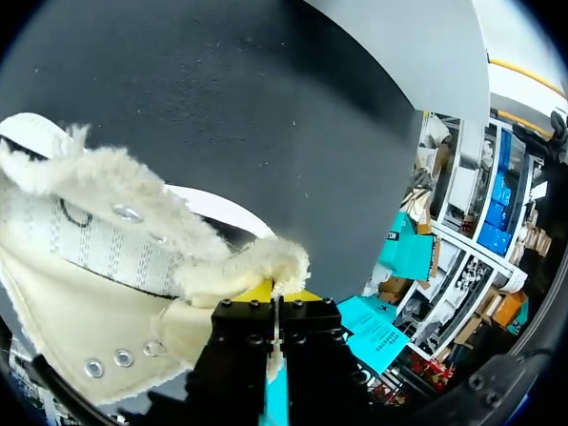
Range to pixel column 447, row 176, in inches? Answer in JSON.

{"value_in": 60.6}

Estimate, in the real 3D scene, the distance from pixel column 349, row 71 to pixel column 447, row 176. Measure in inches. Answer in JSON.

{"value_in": 84.4}

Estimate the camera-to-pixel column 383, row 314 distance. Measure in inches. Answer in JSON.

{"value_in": 62.8}

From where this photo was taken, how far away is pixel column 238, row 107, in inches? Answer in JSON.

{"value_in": 4.9}

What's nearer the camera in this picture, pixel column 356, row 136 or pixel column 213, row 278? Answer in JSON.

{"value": "pixel column 213, row 278"}

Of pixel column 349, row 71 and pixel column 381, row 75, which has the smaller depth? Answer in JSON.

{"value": "pixel column 349, row 71"}

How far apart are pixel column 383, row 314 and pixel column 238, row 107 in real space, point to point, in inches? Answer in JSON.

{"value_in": 81.8}

